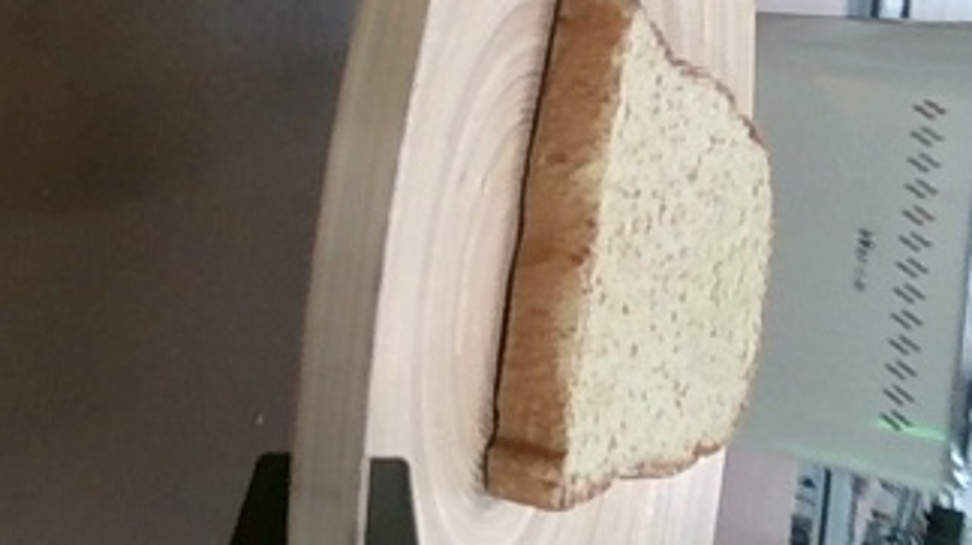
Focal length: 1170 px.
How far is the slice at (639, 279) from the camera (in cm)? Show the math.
Actual size ≈ 10.3 cm
Edges: (610, 486), (672, 54)
Size in the image = √((672 − 610)² + (486 − 54)²) = 436 px
Distance = focal length × actual size ÷ size in the image = 1170 × 10.3 ÷ 436 = 27.6 cm
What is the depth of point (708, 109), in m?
0.312
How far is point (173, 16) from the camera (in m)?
0.281
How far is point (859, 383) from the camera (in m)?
0.590
